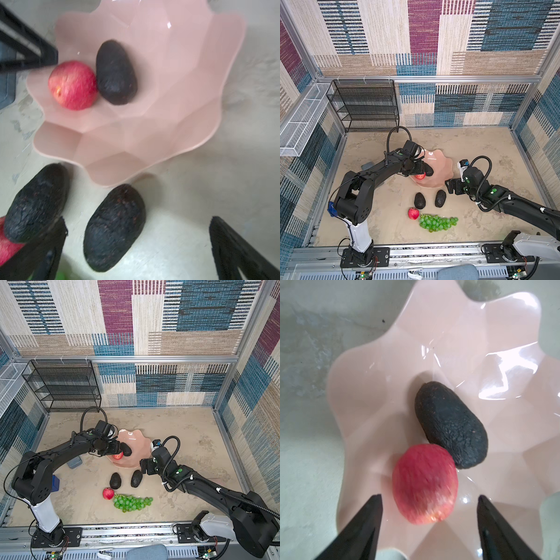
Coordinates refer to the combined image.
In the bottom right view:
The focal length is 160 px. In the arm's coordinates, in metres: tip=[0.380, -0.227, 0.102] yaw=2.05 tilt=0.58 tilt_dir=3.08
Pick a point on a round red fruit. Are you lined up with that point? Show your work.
Round red fruit: at (425, 483)
Where the gripper would land: (421, 496)
Error right in the image ≈ 0.003 m
Error up in the image ≈ 0.008 m
Image right, in the arm's axes = (cos(yaw), sin(yaw)) = (cos(2.05), sin(2.05)) = (-0.461, 0.887)
Image up, in the arm's axes = (-sin(yaw), cos(yaw)) = (-0.887, -0.461)
Move = error right * image right + error up * image up = 0.003 * (-0.461, 0.887) + 0.008 * (-0.887, -0.461) = (-0.008, -0.001) m
Target = tip + move = (0.380, -0.227) + (-0.008, -0.001) = (0.372, -0.228) m
Length of the move = sqrt((-0.008)^2 + (-0.001)^2) = 0.008 m
Lined up (within 0.02 m)? 0.008 < 0.02, so yes
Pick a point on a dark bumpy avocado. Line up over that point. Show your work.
Dark bumpy avocado: at (450, 425)
Where the gripper would land: (421, 496)
Error right in the image ≈ 0.033 m
Error up in the image ≈ 0.044 m
Image right, in the arm's axes = (cos(yaw), sin(yaw)) = (cos(2.05), sin(2.05)) = (-0.461, 0.887)
Image up, in the arm's axes = (-sin(yaw), cos(yaw)) = (-0.887, -0.461)
Move = error right * image right + error up * image up = 0.033 * (-0.461, 0.887) + 0.044 * (-0.887, -0.461) = (-0.054, 0.009) m
Target = tip + move = (0.380, -0.227) + (-0.054, 0.009) = (0.326, -0.218) m
Length of the move = sqrt((-0.054)^2 + 0.009^2) = 0.055 m
Lined up to begin with (within 0.02 m)? 0.055 >= 0.02, so no
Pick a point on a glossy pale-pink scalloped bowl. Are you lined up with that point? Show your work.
Glossy pale-pink scalloped bowl: at (516, 450)
Where the gripper would land: (421, 496)
Error right in the image ≈ 0.147 m
Error up in the image ≈ 0.010 m
Image right, in the arm's axes = (cos(yaw), sin(yaw)) = (cos(2.05), sin(2.05)) = (-0.461, 0.887)
Image up, in the arm's axes = (-sin(yaw), cos(yaw)) = (-0.887, -0.461)
Move = error right * image right + error up * image up = 0.147 * (-0.461, 0.887) + 0.010 * (-0.887, -0.461) = (-0.077, 0.126) m
Target = tip + move = (0.380, -0.227) + (-0.077, 0.126) = (0.303, -0.101) m
Length of the move = sqrt((-0.077)^2 + 0.126^2) = 0.148 m
Lined up (within 0.02 m)? 0.148 >= 0.02, so no
